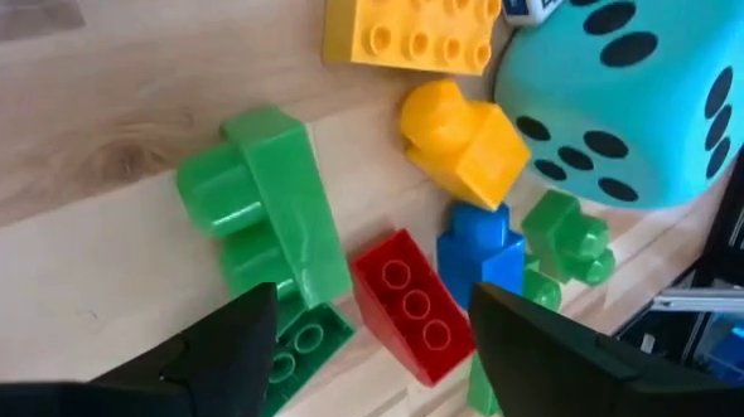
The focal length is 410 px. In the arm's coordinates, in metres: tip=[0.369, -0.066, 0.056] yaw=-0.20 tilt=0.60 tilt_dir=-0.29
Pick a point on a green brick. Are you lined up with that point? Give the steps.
Green brick: pixel (267, 207)
Spot straight below the gripper: (316, 256)
Gap right in the picture ≈ -0.015 m
Gap up in the picture ≈ 0.019 m
Picture right, in the arm's axes = (cos(yaw), sin(yaw)) = (cos(-0.20), sin(-0.20)) = (0.980, -0.199)
Picture up, in the arm's axes = (-sin(yaw), cos(yaw)) = (0.199, 0.980)
Move = gap right × picture right + gap up × picture up = -0.015 × (0.980, -0.199) + 0.019 × (0.199, 0.980) = (-0.011, 0.022) m
New position = tip + move = (0.369, -0.066) + (-0.011, 0.022) = (0.358, -0.044) m
Length of the move = √((-0.011)² + 0.022²) = 0.025 m
Lined up (within 0.02 m)? 0.025 ≥ 0.02, so no
